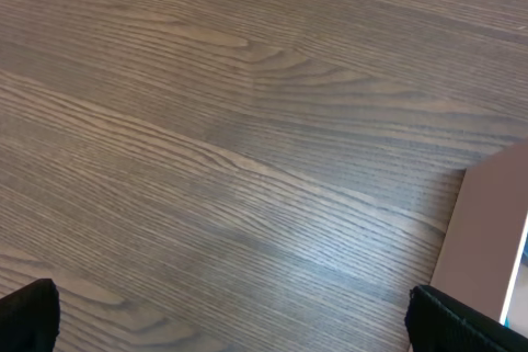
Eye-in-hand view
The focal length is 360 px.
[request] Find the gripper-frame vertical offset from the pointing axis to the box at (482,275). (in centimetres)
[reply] 9.0 centimetres down
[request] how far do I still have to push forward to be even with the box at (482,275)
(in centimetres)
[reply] about 10.7 centimetres
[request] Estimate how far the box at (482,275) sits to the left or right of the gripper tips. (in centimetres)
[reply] 16.1 centimetres right
